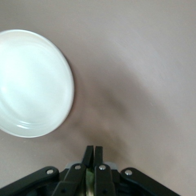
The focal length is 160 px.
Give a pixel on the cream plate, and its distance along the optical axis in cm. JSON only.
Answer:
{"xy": [23, 81], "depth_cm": 31.7}

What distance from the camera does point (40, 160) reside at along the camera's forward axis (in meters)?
0.349

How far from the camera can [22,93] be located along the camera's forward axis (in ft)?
1.057

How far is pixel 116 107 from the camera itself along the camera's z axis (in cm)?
29.7

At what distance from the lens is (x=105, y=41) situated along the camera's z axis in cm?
28.1

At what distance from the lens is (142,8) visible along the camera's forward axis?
26.2 cm

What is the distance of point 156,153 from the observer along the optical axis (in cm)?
29.9

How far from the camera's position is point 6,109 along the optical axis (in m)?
0.331

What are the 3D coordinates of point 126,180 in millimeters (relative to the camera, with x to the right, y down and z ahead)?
(19, 54, 102)

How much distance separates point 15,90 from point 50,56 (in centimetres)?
10.3

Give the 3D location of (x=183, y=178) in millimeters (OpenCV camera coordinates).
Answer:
(167, 157, 299)

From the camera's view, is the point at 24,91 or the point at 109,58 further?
the point at 24,91

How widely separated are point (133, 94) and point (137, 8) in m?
0.148

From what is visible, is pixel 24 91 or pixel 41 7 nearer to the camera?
pixel 41 7

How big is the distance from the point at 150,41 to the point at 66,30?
0.151 meters

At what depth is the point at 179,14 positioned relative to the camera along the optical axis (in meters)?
0.253

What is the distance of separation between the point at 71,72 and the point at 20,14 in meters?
0.142
